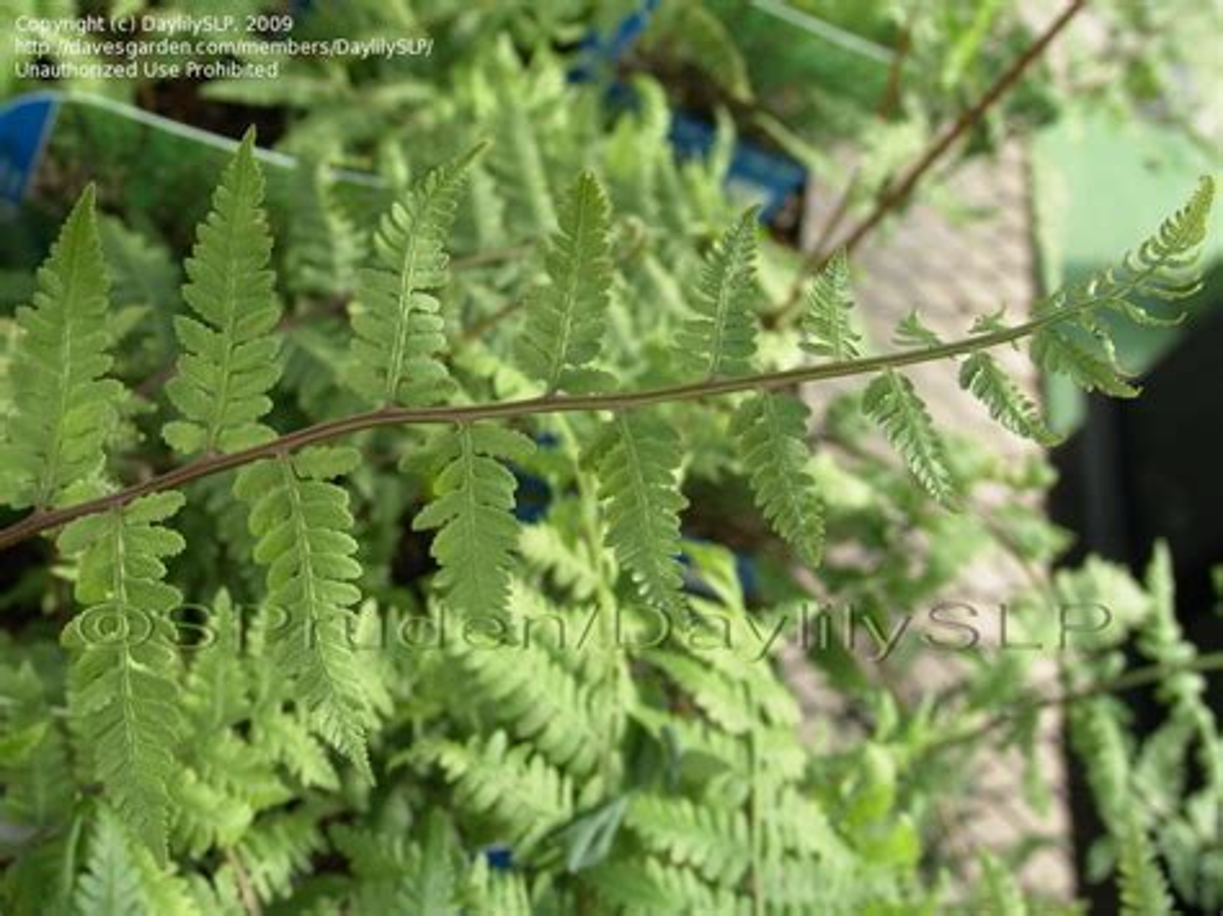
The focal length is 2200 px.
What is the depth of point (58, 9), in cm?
56.9
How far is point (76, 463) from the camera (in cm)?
39.5
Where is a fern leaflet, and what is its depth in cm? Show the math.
Location: (127, 659)
Endpoints: (119, 509), (158, 857)
Size in the image = √((158 - 119)² + (857 - 509)²) = 350 px
Physical size ≈ 6.2 cm
Distance from the camera = focal length · physical size / size in the image = 2200 · 6.2 / 350 = 39.0 cm
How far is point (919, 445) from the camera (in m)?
0.391
